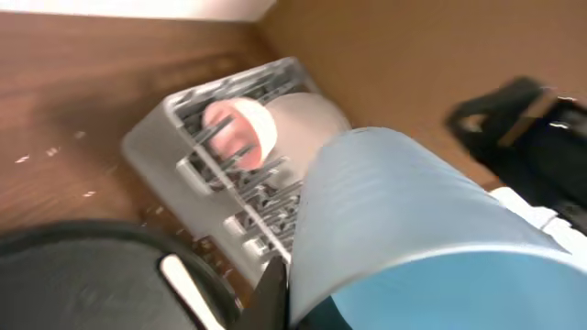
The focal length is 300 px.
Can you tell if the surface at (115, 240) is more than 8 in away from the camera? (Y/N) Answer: Y
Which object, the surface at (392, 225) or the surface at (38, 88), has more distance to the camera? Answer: the surface at (38, 88)
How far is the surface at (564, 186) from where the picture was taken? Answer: 7.8 in
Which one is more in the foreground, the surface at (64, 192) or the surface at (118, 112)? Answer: the surface at (64, 192)
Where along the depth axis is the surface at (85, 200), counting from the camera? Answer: 13.1 in
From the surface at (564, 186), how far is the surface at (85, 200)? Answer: 17.3 in
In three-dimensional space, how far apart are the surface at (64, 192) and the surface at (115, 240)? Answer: 2.9 in
